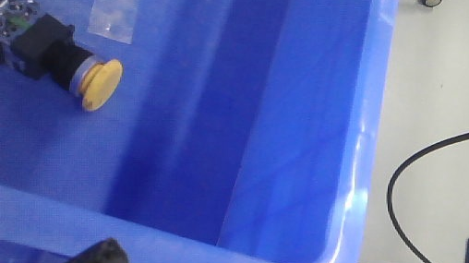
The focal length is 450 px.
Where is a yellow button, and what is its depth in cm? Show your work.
Pixel: (99, 84)
Edges: (83, 107), (115, 59)
Span in the image = sqrt((115 - 83)^2 + (107 - 59)^2) = 58 px
Real span: about 3.6 cm
Distance from the camera = focal length * real span / span in the image = 450 * 3.6 / 58 = 27.9 cm
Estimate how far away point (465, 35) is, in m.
1.546
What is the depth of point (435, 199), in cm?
128.3
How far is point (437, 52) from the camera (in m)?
1.487
